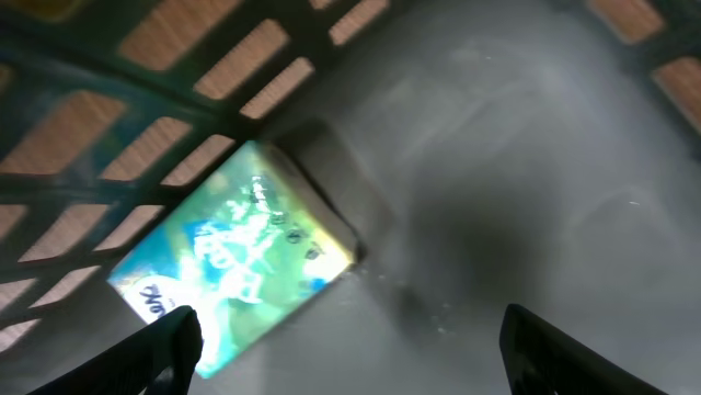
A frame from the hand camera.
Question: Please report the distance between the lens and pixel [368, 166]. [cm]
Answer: 13.4 cm.

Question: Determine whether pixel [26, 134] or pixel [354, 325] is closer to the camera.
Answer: Pixel [26, 134].

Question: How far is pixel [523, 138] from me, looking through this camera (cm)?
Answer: 12.5 cm.

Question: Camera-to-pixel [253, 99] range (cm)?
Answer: 10.9 cm.

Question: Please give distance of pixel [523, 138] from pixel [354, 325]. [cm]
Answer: 9.4 cm.

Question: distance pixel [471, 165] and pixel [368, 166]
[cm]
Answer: 3.7 cm.

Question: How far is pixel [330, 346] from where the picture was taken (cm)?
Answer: 14.3 cm.

